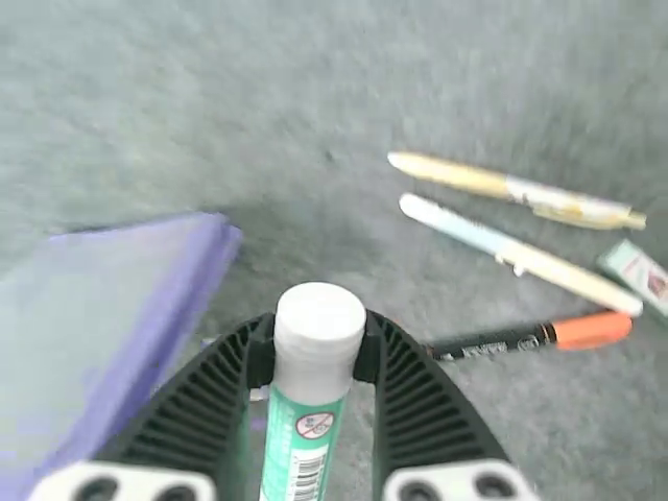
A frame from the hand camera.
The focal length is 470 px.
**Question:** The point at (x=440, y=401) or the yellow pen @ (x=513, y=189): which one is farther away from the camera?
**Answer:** The yellow pen @ (x=513, y=189) sits farther back.

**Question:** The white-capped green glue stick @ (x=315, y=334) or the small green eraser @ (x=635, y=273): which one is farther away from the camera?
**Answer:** The small green eraser sits farther back.

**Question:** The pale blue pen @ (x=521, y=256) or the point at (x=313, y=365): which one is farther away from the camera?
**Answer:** The pale blue pen @ (x=521, y=256) sits farther back.

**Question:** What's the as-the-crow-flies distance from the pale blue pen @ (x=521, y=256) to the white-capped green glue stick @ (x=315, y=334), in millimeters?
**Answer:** 185 mm or so.

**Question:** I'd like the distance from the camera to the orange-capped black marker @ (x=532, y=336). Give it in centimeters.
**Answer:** That's 26.9 cm.

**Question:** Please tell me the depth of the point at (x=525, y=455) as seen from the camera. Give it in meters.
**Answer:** It's roughly 0.268 m from the lens.

